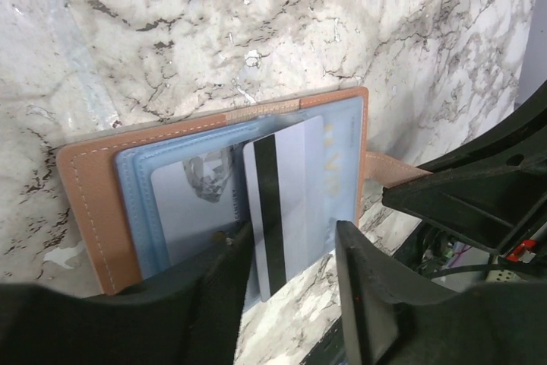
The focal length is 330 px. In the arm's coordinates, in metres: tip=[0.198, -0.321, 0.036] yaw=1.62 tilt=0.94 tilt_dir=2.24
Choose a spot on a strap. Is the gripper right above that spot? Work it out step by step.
Strap: at (388, 171)
Going straight down, the gripper lands at: (266, 215)
Error right in the picture ≈ 0.096 m
Error up in the picture ≈ 0.000 m
Picture right, in the arm's axes = (cos(yaw), sin(yaw)) = (cos(1.62), sin(1.62)) = (-0.049, 0.999)
Picture up, in the arm's axes = (-sin(yaw), cos(yaw)) = (-0.999, -0.049)
Move = error right · picture right + error up · picture up = 0.096 · (-0.049, 0.999) + 0.000 · (-0.999, -0.049) = (-0.005, 0.096) m
Target = tip + move = (0.198, -0.321) + (-0.005, 0.096) = (0.193, -0.225) m
Distance to move = √((-0.005)² + 0.096²) = 0.096 m
Lined up (within 0.02 m)? 0.096 ≥ 0.02, so no
